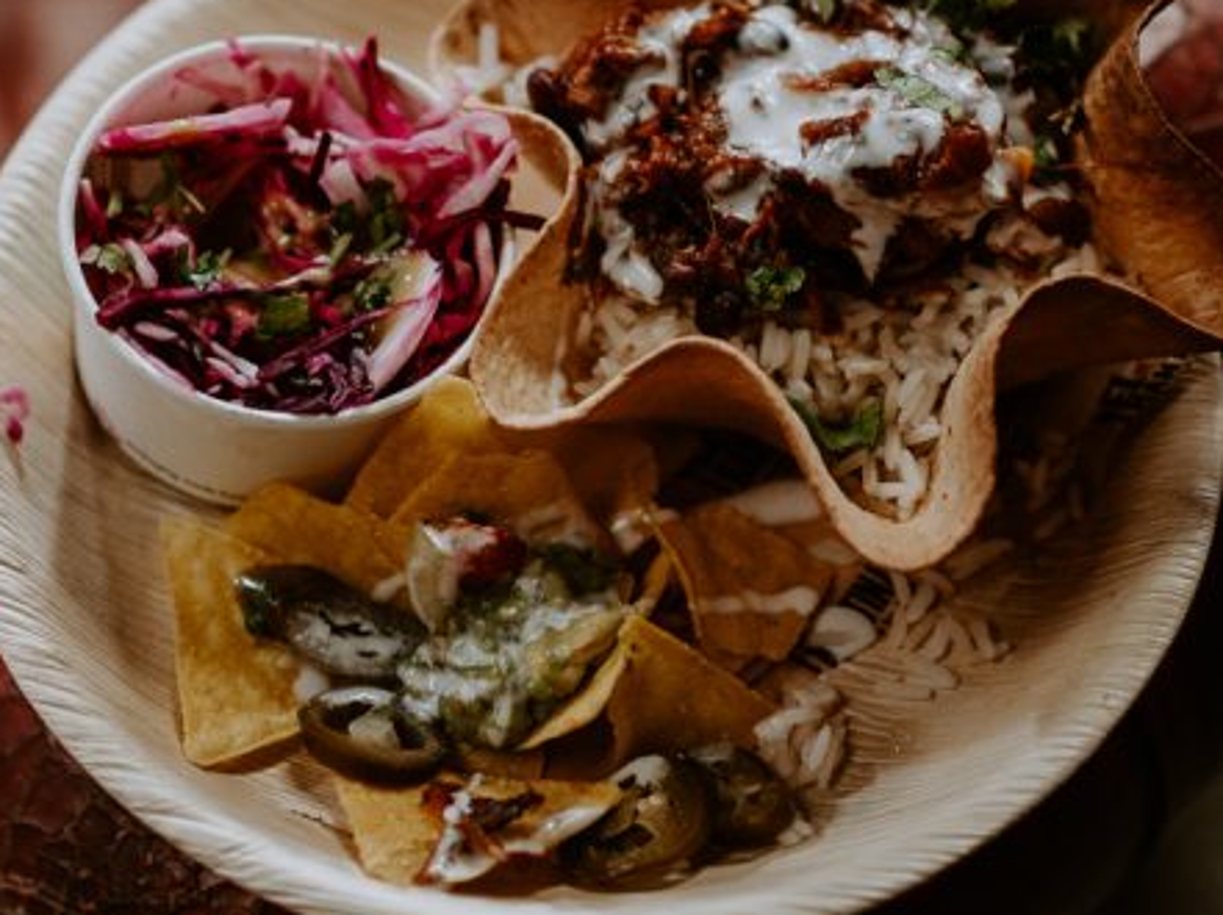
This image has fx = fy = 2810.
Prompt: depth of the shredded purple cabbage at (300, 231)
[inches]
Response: ~17.8 in.

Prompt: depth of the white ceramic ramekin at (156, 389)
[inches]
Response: ~16.9 in.

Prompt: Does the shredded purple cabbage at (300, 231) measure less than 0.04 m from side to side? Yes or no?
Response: No.

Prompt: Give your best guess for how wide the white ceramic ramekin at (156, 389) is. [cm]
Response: ~7.1 cm.

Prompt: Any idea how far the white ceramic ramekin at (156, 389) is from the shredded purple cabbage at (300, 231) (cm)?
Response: ~3.9 cm.

